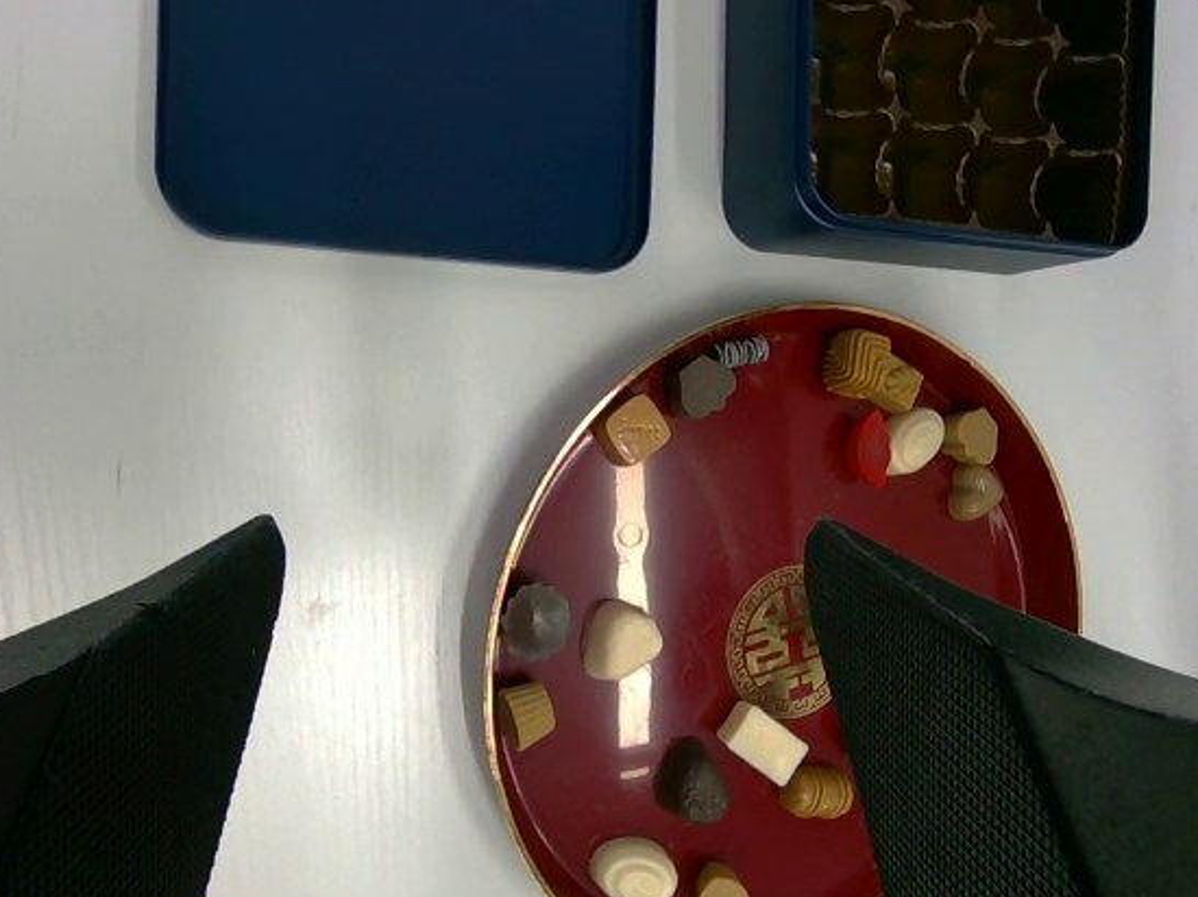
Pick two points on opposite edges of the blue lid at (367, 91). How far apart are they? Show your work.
True span ≈ 19.2 cm
Endpoints: (160, 91), (652, 91)
Span in pixels = 652 - 160 = 492 px
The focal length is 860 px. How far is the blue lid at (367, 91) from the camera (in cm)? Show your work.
Distance from the camera = focal length * true span / span in pixels = 860 * 19.2 / 492 = 33.6 cm
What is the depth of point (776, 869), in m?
0.388
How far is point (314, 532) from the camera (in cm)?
32.2
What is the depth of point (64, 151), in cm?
29.2
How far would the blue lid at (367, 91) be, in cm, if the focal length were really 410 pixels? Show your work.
Distance from the camera = focal length * true span / span in pixels = 410 * 19.2 / 492 = 16.0 cm
